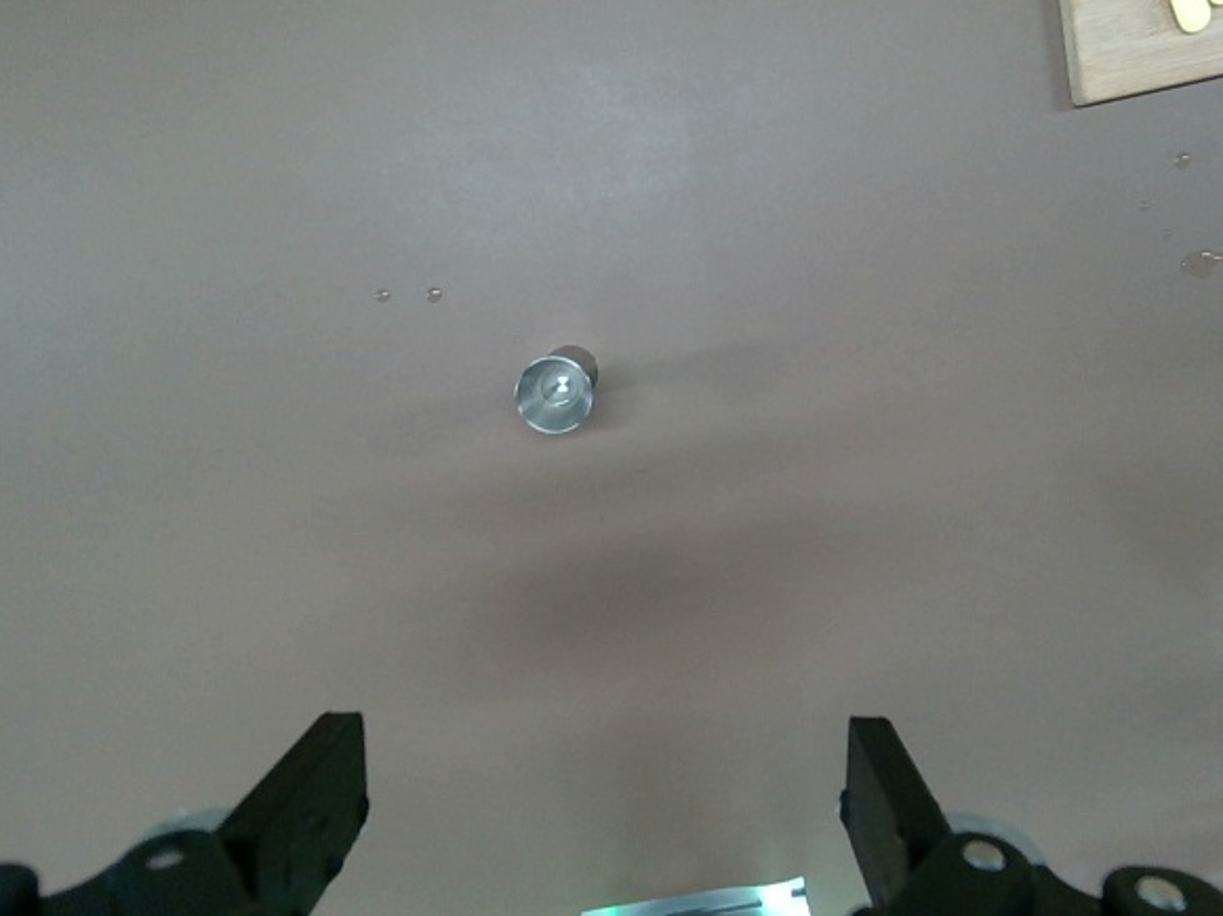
Q1. Give me the depth of the metal cup near column 554, row 394. Answer in cm. Leave out the unit.
A1. 58

Q2. Give me the depth of the wooden cutting board near column 1129, row 47. Answer in cm. Leave out the unit.
A2. 57

Q3. Does the width of the metal cup near column 554, row 394 exceed 8 cm? Return a boolean.
A3. false

